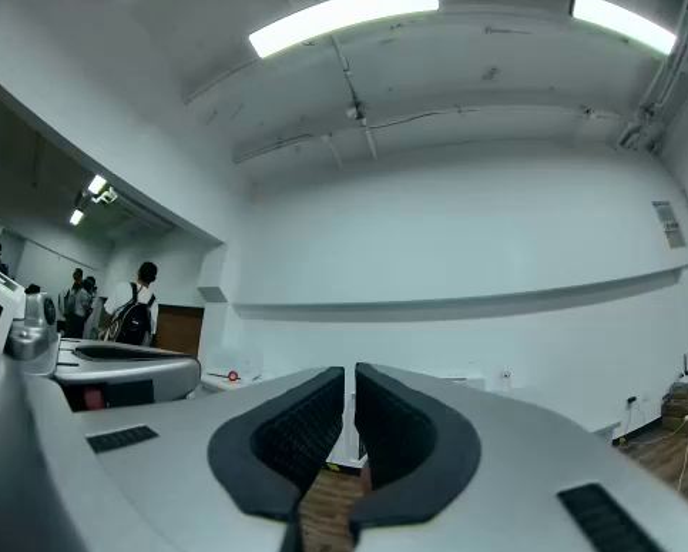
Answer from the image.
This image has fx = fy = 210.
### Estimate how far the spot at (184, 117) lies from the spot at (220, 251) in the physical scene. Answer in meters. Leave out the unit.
1.48

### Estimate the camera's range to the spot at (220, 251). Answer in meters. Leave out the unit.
2.19

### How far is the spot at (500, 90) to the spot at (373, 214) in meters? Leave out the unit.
1.77

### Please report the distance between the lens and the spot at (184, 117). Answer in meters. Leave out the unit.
1.57

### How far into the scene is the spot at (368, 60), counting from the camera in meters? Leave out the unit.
1.31

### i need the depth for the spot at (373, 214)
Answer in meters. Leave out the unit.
1.89

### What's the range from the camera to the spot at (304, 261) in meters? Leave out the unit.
1.98

